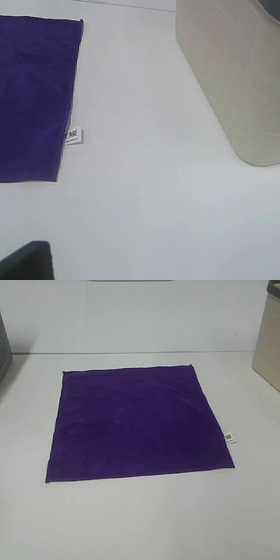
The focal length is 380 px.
[INFO] the tag seen at (73,136) lateral side: left
[INFO] end effector to the tag seen at (73,136) axial: 341 mm
